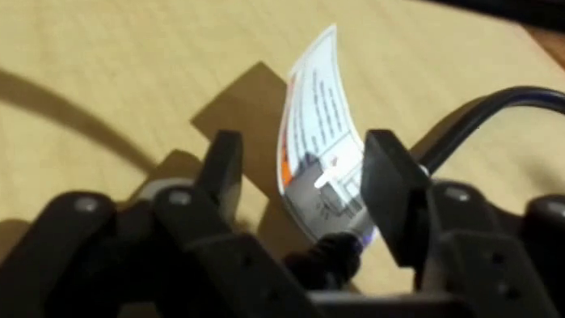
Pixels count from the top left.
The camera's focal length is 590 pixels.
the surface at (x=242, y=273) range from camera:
9.5 cm
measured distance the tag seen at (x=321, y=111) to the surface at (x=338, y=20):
8.9 cm
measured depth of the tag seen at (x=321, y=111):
17.6 cm
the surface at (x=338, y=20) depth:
25.2 cm
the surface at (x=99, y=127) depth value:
16.6 cm
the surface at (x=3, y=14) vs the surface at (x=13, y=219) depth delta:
3.4 cm
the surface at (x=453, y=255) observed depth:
11.0 cm
